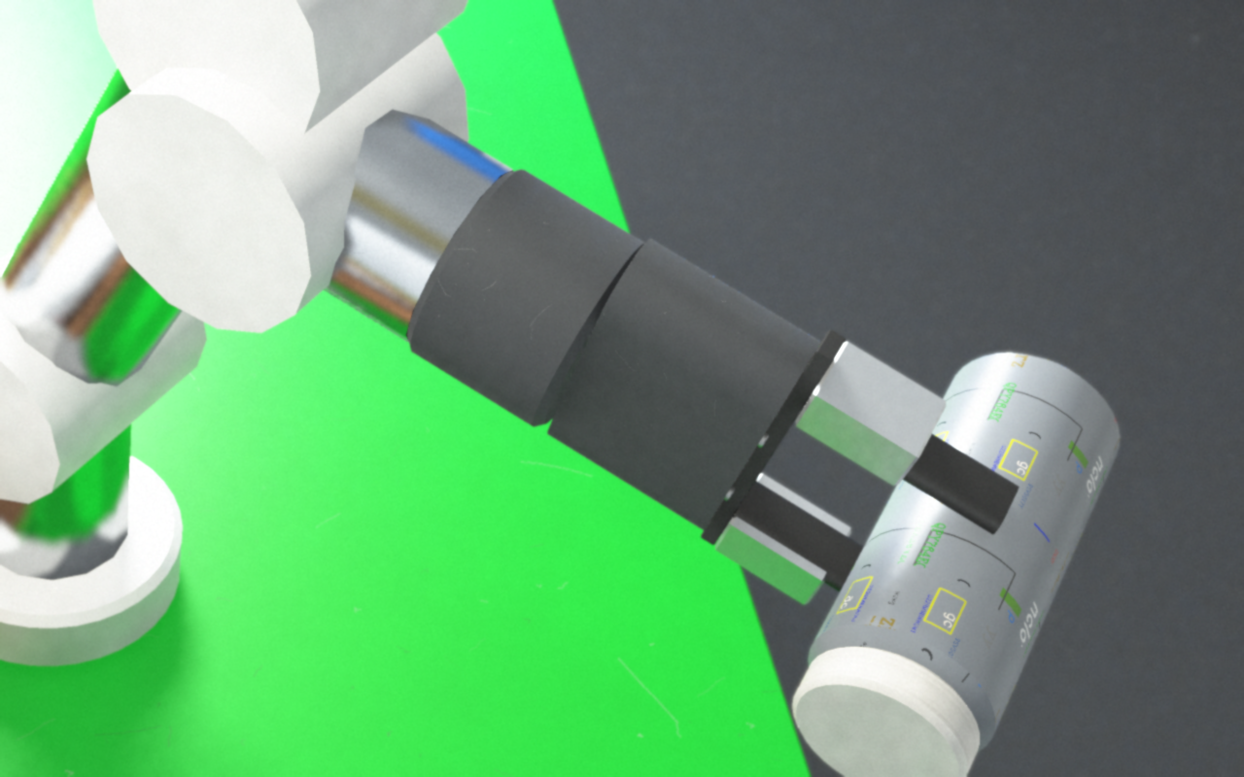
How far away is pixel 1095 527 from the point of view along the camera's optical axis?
2.076 metres

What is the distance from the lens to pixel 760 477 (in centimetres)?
67.2

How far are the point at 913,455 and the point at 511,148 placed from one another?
0.663 m

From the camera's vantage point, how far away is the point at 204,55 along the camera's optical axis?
0.605 m

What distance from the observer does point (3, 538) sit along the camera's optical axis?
2.792 feet

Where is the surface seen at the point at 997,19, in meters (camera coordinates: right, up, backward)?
(0.537, 0.528, -2.791)

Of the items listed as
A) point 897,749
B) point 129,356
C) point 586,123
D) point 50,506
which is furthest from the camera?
point 586,123

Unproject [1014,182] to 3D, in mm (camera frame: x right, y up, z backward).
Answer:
(504, 265, -2508)

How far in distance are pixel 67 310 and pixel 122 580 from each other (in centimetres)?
17.7

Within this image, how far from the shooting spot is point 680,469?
643 millimetres

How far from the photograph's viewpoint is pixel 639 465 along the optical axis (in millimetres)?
652

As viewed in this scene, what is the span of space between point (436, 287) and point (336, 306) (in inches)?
18.67

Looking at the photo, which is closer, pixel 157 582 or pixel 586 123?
pixel 157 582

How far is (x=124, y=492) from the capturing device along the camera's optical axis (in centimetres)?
86.4

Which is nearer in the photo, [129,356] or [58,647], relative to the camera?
[129,356]

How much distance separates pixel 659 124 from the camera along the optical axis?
2.448 metres

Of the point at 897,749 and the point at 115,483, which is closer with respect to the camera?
the point at 897,749

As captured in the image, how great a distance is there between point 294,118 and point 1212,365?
1.892m

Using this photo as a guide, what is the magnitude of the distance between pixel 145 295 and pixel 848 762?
1.031 feet

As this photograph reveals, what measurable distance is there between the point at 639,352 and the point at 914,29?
2.210 meters

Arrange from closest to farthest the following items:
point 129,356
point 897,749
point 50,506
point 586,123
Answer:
point 897,749 → point 129,356 → point 50,506 → point 586,123

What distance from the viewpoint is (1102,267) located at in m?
2.412

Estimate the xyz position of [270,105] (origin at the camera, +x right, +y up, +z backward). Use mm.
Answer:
(-108, 87, -601)
